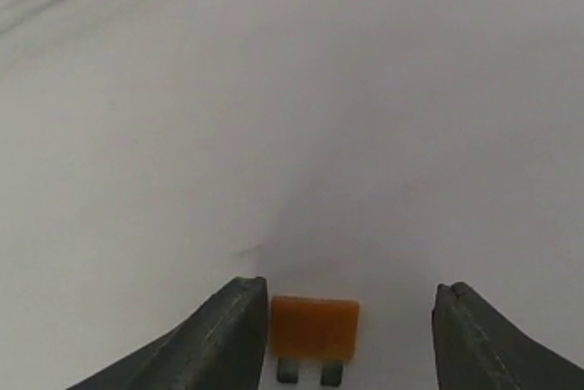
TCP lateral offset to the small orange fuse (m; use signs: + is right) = -0.005
